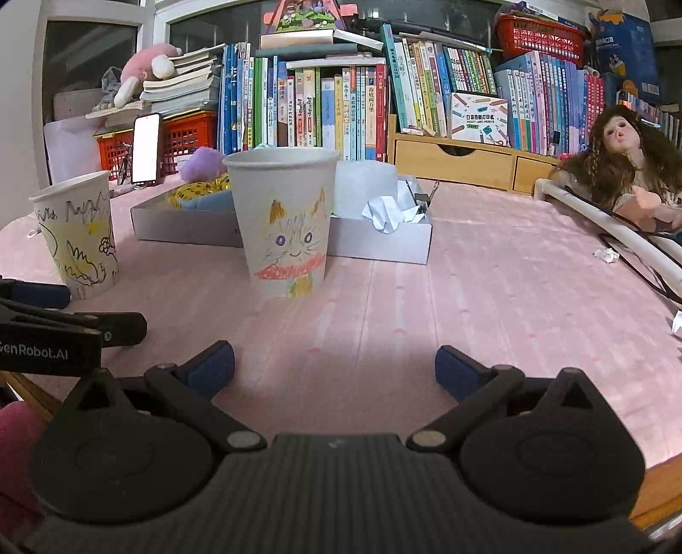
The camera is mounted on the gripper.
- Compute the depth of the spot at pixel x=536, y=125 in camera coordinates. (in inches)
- About 19.5 inches from the camera.
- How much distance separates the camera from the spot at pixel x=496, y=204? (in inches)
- I'd say 17.1 inches.
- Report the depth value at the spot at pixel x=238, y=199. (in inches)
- The camera is 7.2 inches from the spot at pixel x=238, y=199.
